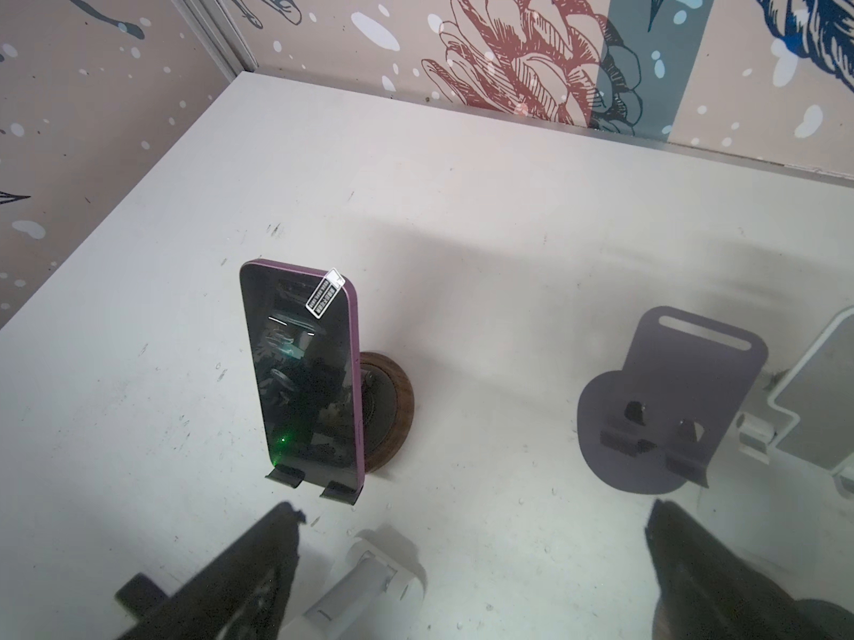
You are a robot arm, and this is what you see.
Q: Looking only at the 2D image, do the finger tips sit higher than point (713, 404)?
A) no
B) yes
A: A) no
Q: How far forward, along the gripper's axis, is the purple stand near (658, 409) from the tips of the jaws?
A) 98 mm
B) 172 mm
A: A) 98 mm
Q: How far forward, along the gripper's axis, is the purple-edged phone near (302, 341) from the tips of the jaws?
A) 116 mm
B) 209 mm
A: A) 116 mm
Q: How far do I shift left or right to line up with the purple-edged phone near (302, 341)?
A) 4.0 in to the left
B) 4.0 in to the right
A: A) 4.0 in to the left
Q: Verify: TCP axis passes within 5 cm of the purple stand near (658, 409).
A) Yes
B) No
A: B) No
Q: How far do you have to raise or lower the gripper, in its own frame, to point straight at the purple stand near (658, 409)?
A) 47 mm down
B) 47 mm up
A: A) 47 mm down
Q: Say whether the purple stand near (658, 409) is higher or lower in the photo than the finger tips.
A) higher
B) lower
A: A) higher
